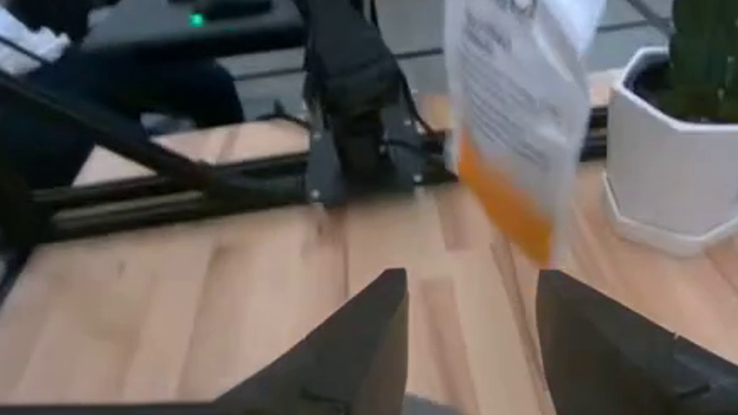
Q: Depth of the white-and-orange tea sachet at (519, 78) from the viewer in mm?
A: 156 millimetres
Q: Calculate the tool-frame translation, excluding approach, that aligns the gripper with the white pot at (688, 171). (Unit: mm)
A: 192 millimetres to the right and 71 millimetres down
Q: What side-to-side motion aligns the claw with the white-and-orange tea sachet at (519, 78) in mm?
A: 16 millimetres to the right
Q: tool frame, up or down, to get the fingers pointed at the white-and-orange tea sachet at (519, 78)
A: up
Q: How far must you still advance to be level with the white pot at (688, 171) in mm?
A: 306 millimetres
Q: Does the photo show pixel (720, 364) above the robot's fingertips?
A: no
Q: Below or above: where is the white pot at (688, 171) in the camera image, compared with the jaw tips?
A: above
